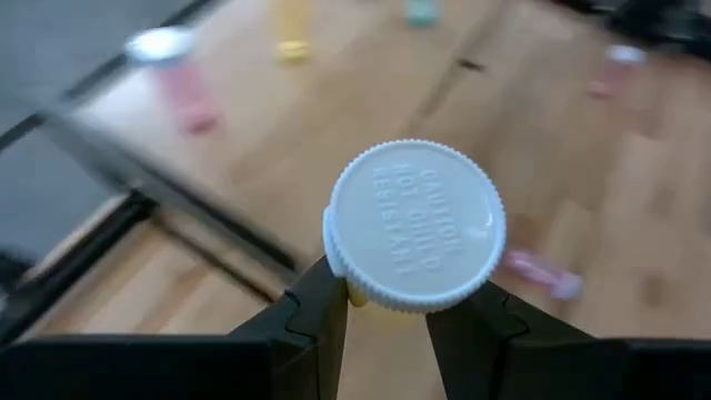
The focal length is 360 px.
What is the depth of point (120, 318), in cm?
32.5
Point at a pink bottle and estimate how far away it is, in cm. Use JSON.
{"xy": [159, 48], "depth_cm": 19.2}
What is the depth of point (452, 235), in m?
0.068
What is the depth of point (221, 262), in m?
0.353
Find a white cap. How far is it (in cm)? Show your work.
Position in the image: (416, 220)
Opposite edges: (377, 302), (453, 150)
Size in pixels = sqrt((453 - 377)^2 + (302 - 150)^2) = 170 px
Physical size: about 3.4 cm
Distance from the camera = focal length * physical size / size in pixels = 360 * 3.4 / 170 = 7.2 cm
